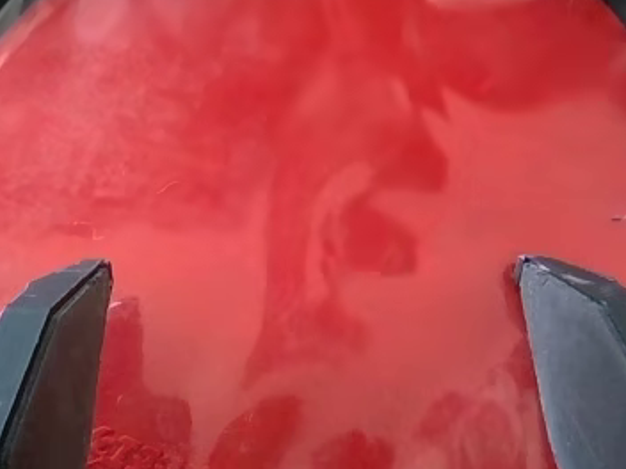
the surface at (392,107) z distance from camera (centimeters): 15
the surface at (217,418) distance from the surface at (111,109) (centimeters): 7
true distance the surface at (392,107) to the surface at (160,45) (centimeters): 6
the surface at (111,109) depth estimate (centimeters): 15
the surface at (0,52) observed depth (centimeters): 16
